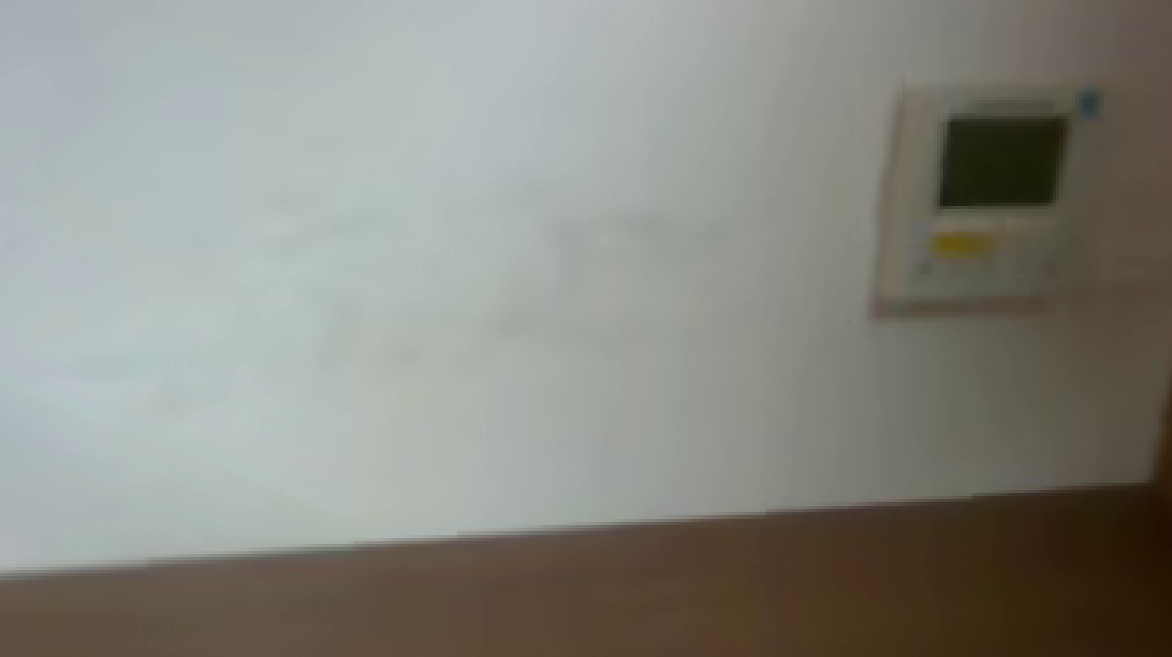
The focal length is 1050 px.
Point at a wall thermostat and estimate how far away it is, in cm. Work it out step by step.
Pixel: (993, 140)
Edges: (988, 88), (988, 304)
Apparent size = 304 - 88 = 216 px
Real size ≈ 12.6 cm
Distance = focal length * real size / apparent size = 1050 * 12.6 / 216 = 61.2 cm
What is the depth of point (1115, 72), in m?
0.600
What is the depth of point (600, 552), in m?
0.635
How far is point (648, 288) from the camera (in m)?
0.608
